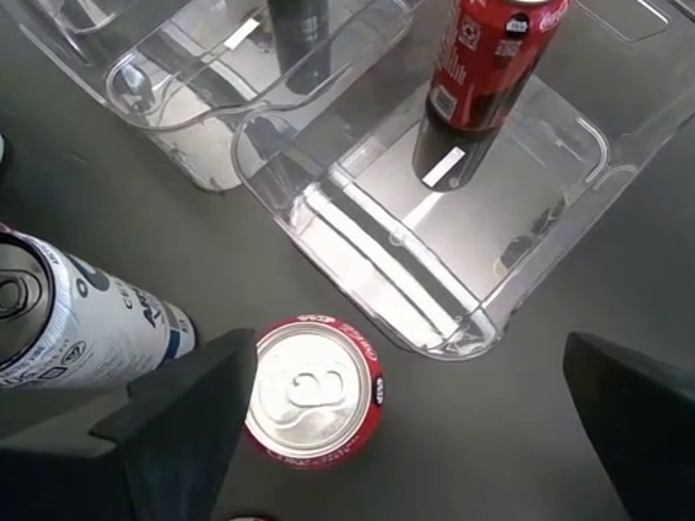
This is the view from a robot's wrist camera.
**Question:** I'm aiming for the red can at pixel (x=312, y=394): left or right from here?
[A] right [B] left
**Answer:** [B]

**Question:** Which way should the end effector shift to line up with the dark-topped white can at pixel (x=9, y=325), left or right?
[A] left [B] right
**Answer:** [A]

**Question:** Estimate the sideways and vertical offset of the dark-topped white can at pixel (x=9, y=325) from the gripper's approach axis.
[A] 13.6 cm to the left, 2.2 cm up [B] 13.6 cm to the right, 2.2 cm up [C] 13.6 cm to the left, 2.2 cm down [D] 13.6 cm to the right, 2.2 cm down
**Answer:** [C]

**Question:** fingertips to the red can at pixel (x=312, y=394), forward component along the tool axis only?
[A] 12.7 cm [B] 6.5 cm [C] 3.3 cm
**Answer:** [B]

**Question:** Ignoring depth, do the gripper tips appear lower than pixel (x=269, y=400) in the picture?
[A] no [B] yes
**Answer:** [A]

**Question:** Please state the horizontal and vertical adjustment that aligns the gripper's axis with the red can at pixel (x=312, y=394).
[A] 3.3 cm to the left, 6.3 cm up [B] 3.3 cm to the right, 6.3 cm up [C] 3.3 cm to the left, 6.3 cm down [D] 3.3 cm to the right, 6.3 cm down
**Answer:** [C]

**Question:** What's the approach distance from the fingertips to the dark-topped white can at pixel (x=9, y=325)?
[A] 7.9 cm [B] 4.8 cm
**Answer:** [B]

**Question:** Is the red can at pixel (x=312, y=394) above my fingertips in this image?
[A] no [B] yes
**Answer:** [A]

